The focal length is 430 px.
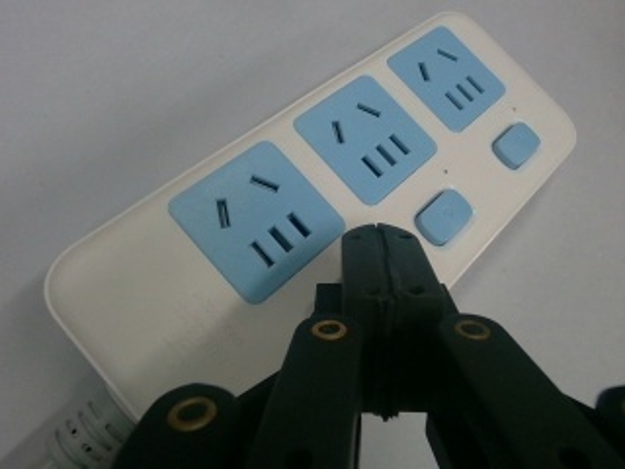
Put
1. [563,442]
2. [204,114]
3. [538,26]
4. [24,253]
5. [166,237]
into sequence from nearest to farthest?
[563,442] → [166,237] → [24,253] → [204,114] → [538,26]

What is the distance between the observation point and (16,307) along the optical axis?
120mm

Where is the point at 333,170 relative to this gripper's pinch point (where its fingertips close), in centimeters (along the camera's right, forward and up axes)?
(-1.0, 0.8, 2.6)

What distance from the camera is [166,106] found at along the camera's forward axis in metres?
0.150

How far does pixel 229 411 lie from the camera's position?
5.8 centimetres

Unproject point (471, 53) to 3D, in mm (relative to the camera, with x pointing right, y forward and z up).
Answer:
(57, 149, 65)

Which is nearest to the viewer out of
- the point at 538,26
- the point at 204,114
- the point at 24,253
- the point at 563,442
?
the point at 563,442

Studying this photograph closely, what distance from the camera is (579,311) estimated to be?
157 mm

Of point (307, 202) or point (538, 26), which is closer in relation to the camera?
point (307, 202)

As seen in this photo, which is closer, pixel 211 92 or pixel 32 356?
pixel 32 356

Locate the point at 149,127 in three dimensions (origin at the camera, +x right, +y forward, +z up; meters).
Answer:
(-0.055, 0.146, 0.036)

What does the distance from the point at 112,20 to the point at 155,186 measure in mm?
68

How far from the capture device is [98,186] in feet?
0.445

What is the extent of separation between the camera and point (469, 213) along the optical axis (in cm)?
12.4

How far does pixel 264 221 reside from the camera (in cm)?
11.1

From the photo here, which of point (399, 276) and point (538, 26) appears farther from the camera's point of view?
point (538, 26)

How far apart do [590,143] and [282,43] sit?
5.75 inches

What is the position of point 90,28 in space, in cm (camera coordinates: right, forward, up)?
(-7.8, 15.4, 7.3)

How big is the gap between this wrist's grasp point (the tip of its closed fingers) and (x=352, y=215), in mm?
14

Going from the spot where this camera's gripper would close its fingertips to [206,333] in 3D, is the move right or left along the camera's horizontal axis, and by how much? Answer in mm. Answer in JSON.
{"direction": "left", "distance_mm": 41}

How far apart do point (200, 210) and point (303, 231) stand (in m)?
0.027

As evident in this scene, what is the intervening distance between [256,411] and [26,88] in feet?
0.449

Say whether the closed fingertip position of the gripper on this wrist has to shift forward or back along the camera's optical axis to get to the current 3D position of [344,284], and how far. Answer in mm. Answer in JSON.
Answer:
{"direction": "back", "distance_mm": 33}

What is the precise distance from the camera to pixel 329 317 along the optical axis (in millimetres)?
75

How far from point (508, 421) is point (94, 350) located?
0.084m

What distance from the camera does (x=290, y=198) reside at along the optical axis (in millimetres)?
115

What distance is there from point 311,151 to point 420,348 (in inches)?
2.60
